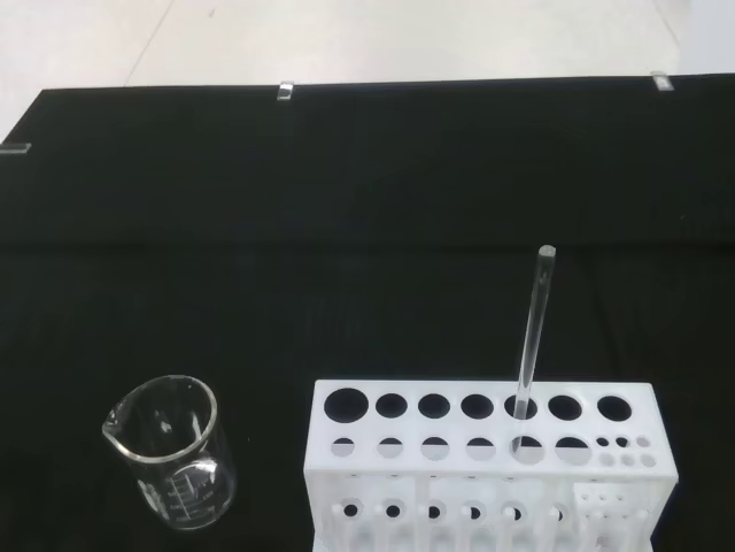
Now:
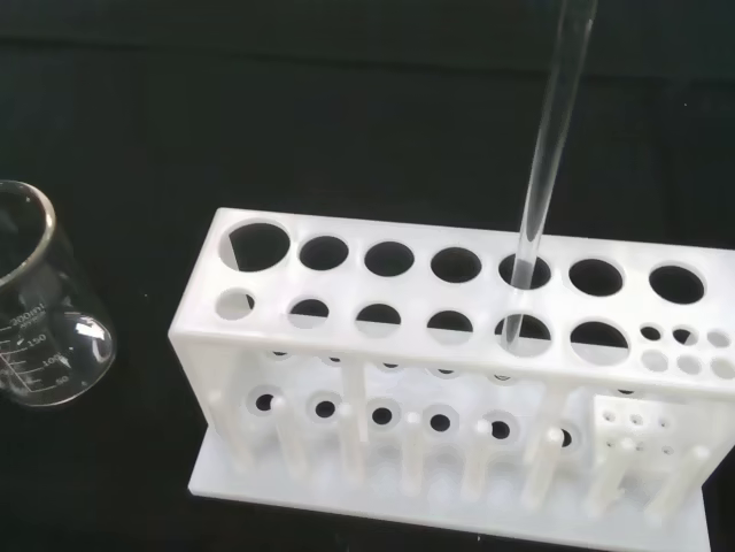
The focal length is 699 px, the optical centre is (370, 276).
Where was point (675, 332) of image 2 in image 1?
[617, 440]
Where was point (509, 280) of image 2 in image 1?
[512, 414]
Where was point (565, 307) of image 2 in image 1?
[549, 429]
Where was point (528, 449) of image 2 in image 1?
[536, 525]
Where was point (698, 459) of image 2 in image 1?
[642, 519]
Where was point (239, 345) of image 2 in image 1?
[349, 473]
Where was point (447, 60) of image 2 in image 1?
[435, 239]
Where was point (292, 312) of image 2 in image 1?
[379, 447]
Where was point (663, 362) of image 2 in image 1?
[612, 460]
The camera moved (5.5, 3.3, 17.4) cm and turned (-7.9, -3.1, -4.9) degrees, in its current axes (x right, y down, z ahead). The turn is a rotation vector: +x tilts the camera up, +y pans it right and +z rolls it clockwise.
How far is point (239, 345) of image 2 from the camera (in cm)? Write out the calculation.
Match in image 1: (349, 473)
Lens distortion: small
Corrected for the turn = (349, 473) rotated by (7.9, 3.1, 4.9) degrees = (375, 371)
Shift in x = 375 - 239 = 136 px
Pixels from centre = 375 - 370 = 5 px
Depth = (focal length · move right - pixels from centre · move ahead) / shift = (699 · 5.5 - 5 · 17.4) / 136 = (3844.5 - 87) / 136 = 3757.5 / 136 = 27.6 cm
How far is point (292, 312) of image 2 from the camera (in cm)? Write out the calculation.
Match in image 1: (379, 447)
Lens distortion: small
Corrected for the turn = (379, 447) rotated by (7.9, 3.1, 4.9) degrees = (406, 350)
Shift in x = 406 - 292 = 114 px
Pixels from centre = 406 - 370 = 36 px
Depth = (focal length · move right - pixels from centre · move ahead) / shift = (699 · 5.5 - 36 · 17.4) / 114 = (3844.5 - 626.4) / 114 = 3218.1 / 114 = 28.2 cm
